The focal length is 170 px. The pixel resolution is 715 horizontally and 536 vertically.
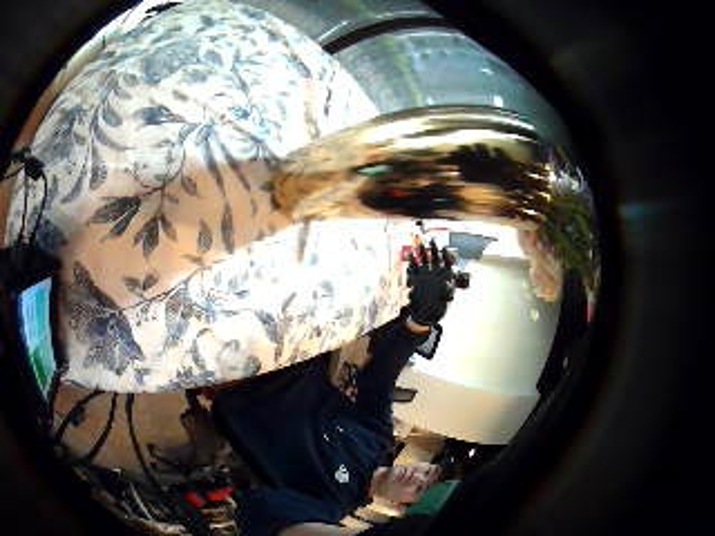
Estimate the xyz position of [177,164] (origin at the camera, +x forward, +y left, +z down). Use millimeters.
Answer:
(169, 169, -144)

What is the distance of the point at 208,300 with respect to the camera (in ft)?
0.763

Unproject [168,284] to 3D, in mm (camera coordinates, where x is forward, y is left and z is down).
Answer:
(189, 179, 15)

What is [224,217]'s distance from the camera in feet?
0.743

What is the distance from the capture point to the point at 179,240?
0.636 feet

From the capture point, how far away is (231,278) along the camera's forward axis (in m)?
0.253

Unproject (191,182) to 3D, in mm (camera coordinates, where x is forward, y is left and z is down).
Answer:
(184, 151, -120)

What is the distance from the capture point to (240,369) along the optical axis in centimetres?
27.6

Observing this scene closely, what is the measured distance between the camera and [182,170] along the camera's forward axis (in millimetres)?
172

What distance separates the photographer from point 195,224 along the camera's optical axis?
20.5cm

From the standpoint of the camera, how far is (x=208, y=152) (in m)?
0.191

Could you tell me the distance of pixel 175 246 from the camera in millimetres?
189
